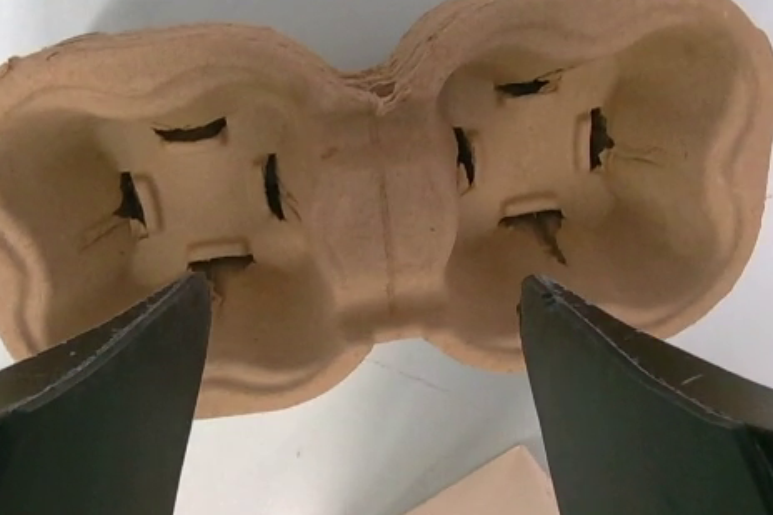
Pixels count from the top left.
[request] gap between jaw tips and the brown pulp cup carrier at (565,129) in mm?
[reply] 97
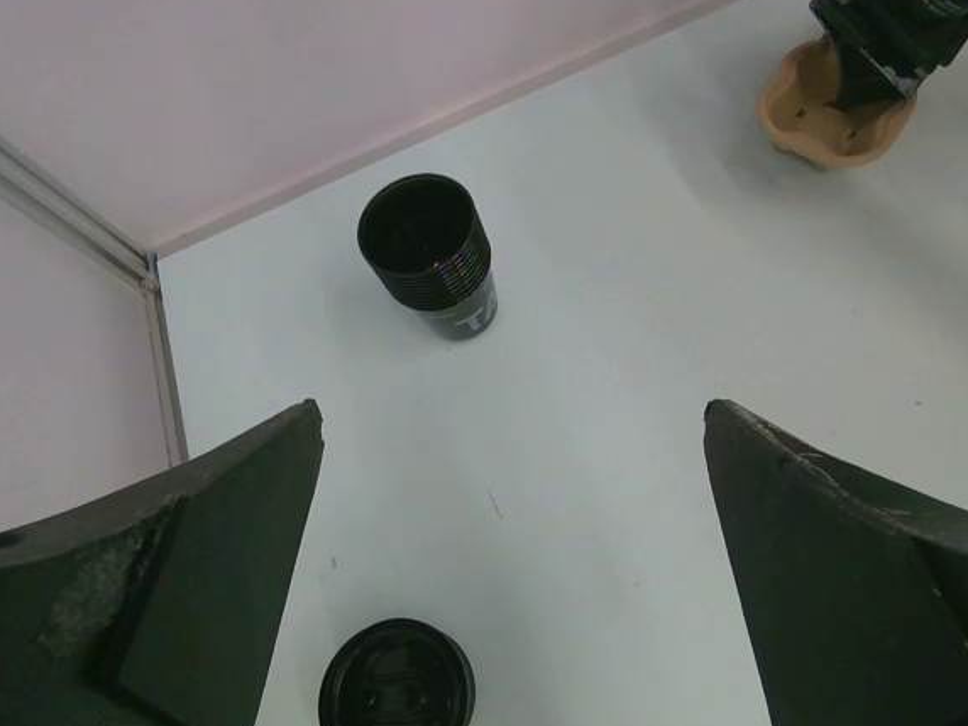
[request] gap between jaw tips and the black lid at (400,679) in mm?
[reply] 349
